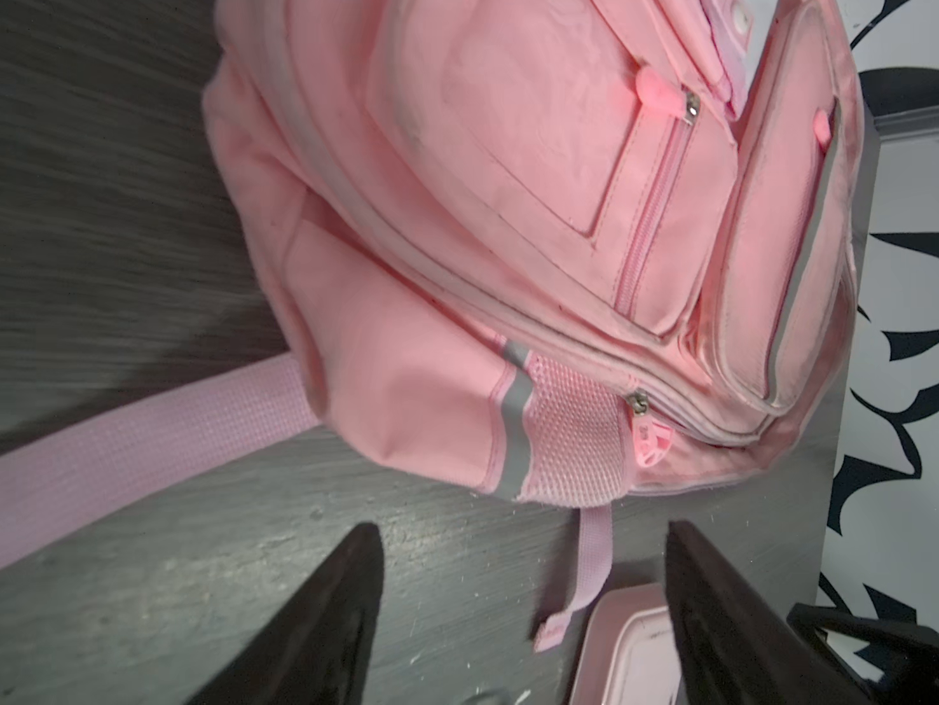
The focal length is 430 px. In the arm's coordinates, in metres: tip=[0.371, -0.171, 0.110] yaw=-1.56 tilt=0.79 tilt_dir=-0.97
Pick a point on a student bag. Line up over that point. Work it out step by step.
Student bag: pixel (522, 206)
Spot straight below the gripper: (425, 489)
Gap right in the picture ~ 0.030 m
Gap up in the picture ~ 0.078 m
Picture right, in the arm's axes = (cos(yaw), sin(yaw)) = (cos(-1.56), sin(-1.56)) = (0.011, -1.000)
Picture up, in the arm's axes = (-sin(yaw), cos(yaw)) = (1.000, 0.011)
Move = gap right * picture right + gap up * picture up = 0.030 * (0.011, -1.000) + 0.078 * (1.000, 0.011) = (0.078, -0.029) m
Target = tip + move = (0.371, -0.171) + (0.078, -0.029) = (0.449, -0.200) m
Distance to move = sqrt(0.078**2 + (-0.029)**2) = 0.083 m
Lined up already (within 0.02 m)? 0.083 >= 0.02, so no
